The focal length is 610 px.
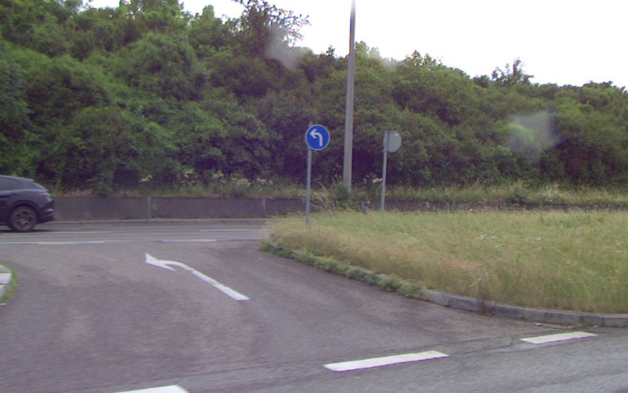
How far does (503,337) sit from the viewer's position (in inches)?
297

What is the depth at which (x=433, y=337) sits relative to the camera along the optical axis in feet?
24.4

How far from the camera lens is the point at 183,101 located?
85.2ft

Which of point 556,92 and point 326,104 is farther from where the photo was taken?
point 556,92

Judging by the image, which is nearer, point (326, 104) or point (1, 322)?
point (1, 322)

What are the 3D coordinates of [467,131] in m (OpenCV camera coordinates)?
(8.18, -3.35, 34.27)

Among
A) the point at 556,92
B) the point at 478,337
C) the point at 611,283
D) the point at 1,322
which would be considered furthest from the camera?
the point at 556,92

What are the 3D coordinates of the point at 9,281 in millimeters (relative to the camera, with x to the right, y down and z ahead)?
(-4493, 1202, 8552)

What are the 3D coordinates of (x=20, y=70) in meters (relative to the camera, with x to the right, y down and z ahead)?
(-11.51, -4.75, 23.04)

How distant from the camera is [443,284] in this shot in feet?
33.3

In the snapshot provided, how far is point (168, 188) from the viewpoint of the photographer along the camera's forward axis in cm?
2399

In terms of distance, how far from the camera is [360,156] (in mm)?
30603

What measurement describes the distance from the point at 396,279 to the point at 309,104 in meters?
18.6

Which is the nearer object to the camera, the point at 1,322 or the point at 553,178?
the point at 1,322

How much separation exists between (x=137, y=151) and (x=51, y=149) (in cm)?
325

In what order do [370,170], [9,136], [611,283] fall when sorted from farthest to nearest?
[370,170] > [9,136] > [611,283]

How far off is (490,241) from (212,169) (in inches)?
668

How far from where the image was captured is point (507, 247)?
413 inches

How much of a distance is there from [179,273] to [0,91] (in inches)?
581

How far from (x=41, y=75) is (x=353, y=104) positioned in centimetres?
1478

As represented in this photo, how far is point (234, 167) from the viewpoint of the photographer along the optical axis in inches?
1037

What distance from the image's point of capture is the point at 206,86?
92.3 feet

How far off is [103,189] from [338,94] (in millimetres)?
13717
